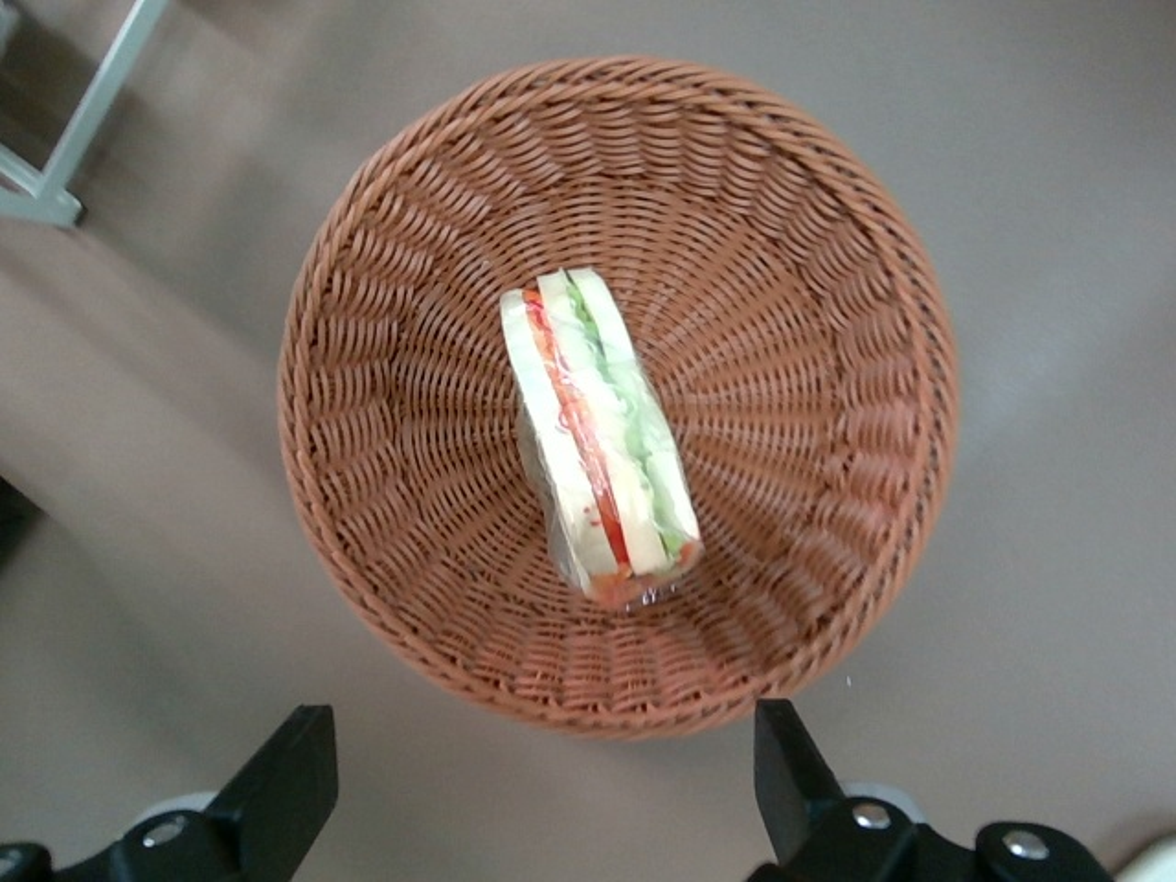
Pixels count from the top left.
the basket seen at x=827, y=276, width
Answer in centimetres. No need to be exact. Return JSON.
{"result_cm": 29}
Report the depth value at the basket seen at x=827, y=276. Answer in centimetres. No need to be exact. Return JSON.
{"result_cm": 32}
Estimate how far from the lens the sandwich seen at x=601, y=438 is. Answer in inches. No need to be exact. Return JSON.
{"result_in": 10}
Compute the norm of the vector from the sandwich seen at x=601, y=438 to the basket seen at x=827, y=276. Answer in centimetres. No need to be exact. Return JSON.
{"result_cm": 14}
